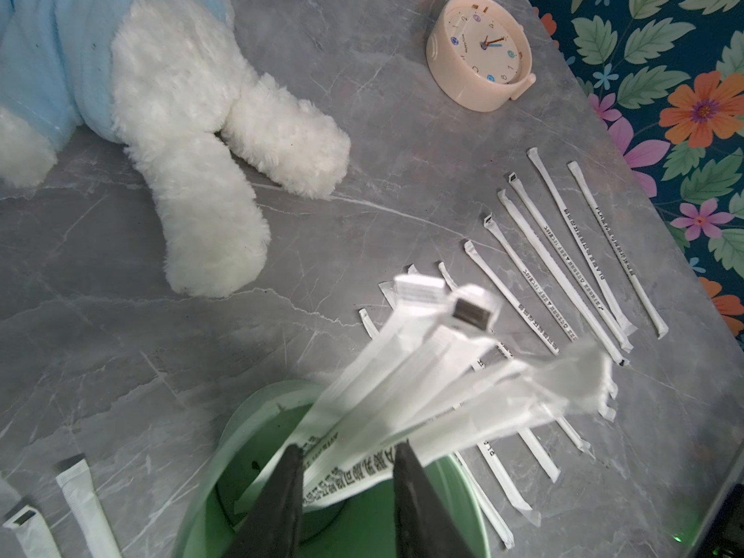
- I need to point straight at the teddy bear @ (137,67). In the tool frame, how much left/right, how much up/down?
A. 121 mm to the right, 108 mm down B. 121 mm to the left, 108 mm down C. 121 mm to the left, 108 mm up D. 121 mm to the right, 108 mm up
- C
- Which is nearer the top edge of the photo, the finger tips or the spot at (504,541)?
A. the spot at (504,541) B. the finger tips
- B
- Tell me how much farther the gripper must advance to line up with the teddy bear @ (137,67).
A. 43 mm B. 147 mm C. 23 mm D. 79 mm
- B
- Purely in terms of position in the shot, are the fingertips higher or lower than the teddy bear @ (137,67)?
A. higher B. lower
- B
